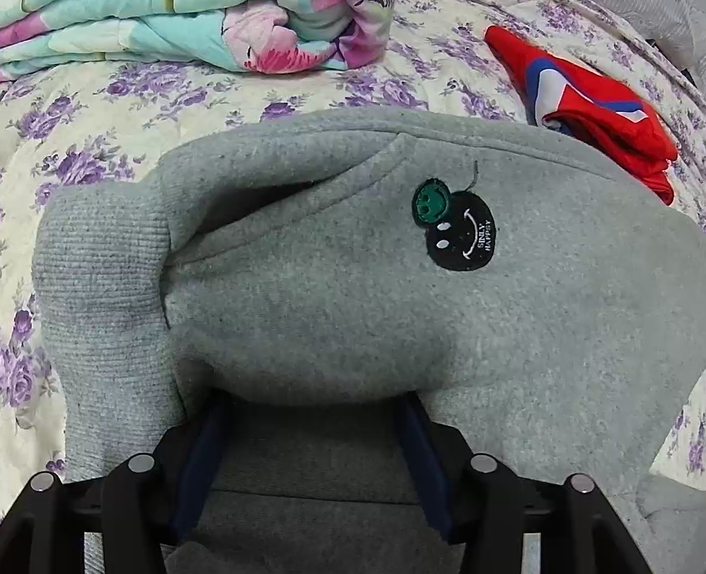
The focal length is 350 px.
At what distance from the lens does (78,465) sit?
7.6 centimetres

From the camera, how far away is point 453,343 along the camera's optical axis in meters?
0.109

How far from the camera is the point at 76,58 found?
16.5 cm

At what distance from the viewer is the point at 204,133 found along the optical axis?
16.0cm

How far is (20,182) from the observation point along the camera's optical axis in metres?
0.125

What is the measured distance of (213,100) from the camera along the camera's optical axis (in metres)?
0.173

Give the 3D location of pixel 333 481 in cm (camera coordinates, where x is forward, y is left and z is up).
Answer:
(10.9, 0.5, -6.7)

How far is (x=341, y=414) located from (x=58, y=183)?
0.590 feet

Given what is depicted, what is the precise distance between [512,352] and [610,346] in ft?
0.172

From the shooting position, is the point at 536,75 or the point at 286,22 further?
the point at 536,75

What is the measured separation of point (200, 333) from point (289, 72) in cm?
17.8

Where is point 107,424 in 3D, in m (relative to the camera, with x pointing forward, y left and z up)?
(0.079, 0.071, -0.040)

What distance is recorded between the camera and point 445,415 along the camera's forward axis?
0.110 meters

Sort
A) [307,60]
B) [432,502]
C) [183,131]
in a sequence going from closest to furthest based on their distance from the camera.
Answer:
1. [432,502]
2. [183,131]
3. [307,60]

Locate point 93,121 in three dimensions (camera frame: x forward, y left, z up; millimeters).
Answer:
(151, 148, 102)

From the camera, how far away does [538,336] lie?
11.7cm

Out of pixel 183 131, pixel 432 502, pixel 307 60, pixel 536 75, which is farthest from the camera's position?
pixel 536 75

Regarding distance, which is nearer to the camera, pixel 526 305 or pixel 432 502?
pixel 432 502

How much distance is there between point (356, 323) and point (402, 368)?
2.1 centimetres

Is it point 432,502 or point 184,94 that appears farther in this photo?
point 184,94

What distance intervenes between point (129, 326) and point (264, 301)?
3.9cm

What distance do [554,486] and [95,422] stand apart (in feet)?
0.428

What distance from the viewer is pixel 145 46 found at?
6.68 inches
